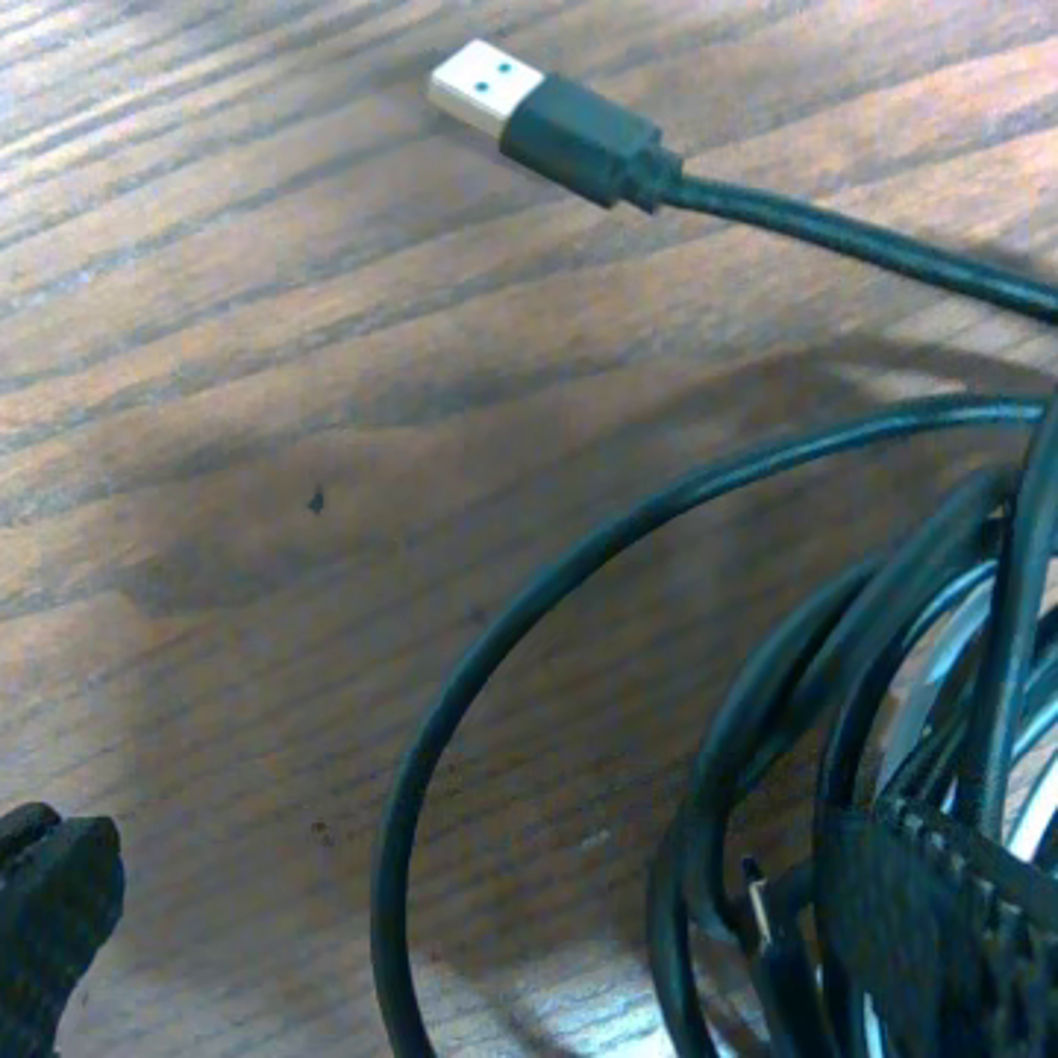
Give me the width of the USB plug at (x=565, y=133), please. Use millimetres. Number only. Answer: 15
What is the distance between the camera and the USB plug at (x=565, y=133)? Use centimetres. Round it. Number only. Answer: 15
